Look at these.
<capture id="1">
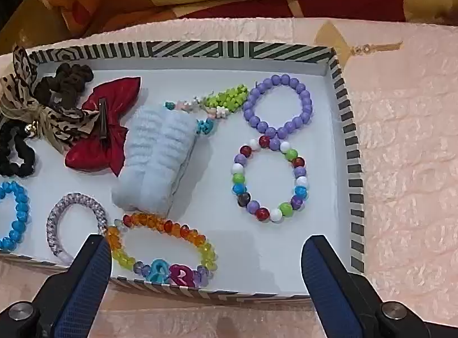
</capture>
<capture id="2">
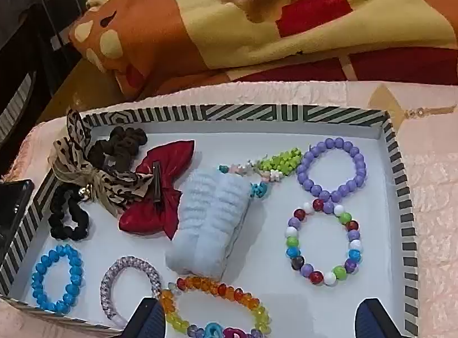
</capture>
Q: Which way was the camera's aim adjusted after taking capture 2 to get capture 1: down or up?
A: down
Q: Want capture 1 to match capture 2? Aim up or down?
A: up
